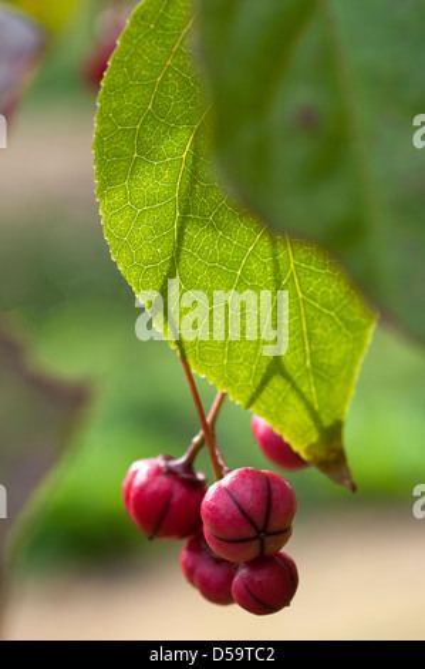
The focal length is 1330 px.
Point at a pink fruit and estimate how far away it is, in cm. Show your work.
Location: (248, 514)
Edges: (209, 545), (287, 483)
Size in pixels = sqrt((287 - 209)^2 + (545 - 483)^2) = 100 px
True size: about 1.2 cm
Distance from the camera = focal length * true size / size in pixels = 1330 * 1.2 / 100 = 16.0 cm
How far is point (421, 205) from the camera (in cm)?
10.9
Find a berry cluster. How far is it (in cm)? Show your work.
Location: (223, 523)
Edges: (140, 460), (297, 582)
Size in pixels = sqrt((297 - 140)^2 + (582 - 460)^2) = 199 px
True size: about 2.5 cm
Distance from the camera = focal length * true size / size in pixels = 1330 * 2.5 / 199 = 16.7 cm
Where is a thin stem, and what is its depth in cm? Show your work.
Location: (202, 422)
Edges: (178, 353), (219, 478)
Size in pixels = sqrt((219 - 178)^2 + (478 - 353)^2) = 132 px
True size: about 1.7 cm
Distance from the camera = focal length * true size / size in pixels = 1330 * 1.7 / 132 = 17.1 cm
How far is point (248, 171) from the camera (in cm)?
11.2
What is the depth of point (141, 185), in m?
0.152
